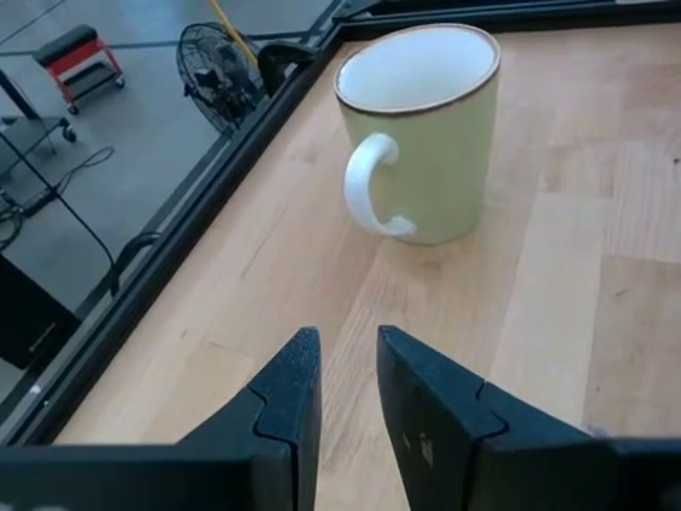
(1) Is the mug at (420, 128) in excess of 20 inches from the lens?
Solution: No
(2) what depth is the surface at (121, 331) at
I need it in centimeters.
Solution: 33.5 centimeters
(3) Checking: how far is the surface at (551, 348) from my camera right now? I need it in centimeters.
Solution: 26.7 centimeters
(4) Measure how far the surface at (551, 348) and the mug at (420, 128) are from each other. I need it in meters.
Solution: 0.143 meters
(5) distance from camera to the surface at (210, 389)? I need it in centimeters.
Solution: 29.5 centimeters
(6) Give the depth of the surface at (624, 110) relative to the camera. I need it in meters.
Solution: 0.380 meters
